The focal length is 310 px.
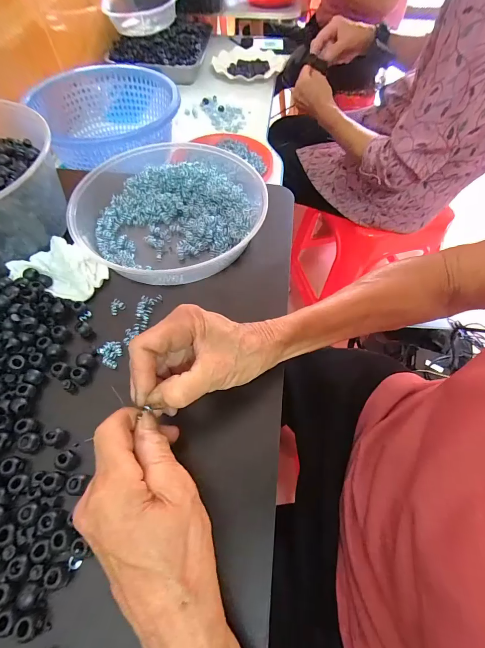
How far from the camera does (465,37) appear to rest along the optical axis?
1.424 feet

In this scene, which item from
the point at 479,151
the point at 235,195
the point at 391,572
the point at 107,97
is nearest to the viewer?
the point at 391,572

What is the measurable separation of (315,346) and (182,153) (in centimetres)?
33.2

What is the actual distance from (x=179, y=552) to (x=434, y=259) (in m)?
0.326

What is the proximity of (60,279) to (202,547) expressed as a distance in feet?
0.998

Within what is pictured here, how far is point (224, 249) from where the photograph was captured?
0.377 meters

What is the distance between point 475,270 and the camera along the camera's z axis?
0.920 feet

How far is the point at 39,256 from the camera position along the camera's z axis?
0.354 metres

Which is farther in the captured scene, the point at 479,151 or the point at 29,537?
the point at 479,151

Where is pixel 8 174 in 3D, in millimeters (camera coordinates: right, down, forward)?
(-257, -164, 345)

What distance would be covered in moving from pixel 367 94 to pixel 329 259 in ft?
2.172

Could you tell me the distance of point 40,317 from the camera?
1.042ft

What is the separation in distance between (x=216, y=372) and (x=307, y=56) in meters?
0.828

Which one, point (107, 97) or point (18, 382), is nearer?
point (18, 382)

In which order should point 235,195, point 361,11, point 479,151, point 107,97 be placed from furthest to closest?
point 361,11 → point 107,97 → point 479,151 → point 235,195

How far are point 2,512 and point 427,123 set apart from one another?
736mm

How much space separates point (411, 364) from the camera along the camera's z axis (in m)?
0.701

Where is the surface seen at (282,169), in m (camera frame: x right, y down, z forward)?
(0.086, -0.329, 0.667)

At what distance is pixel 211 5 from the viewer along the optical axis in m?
0.904

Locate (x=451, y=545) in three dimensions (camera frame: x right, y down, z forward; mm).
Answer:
(138, 146, 207)

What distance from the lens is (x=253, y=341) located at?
0.247 m

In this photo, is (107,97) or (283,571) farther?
(107,97)

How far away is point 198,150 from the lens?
16.98 inches
